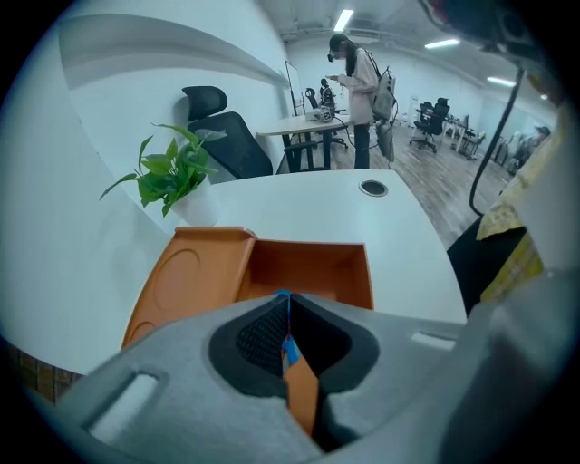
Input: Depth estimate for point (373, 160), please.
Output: about 1550 mm
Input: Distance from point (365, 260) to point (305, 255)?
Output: about 66 mm
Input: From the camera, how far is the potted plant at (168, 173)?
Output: about 208 mm
